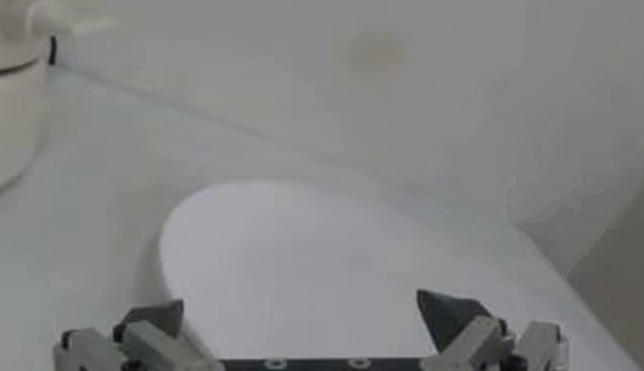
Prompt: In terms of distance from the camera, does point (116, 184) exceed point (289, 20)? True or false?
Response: False.

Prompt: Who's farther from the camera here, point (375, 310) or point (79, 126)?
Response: Point (79, 126).

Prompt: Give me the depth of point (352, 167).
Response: 72.3 centimetres.

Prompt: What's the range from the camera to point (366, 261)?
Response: 47.7 centimetres.

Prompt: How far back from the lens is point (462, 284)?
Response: 49.0 centimetres.

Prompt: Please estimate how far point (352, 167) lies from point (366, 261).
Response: 26.0 centimetres.

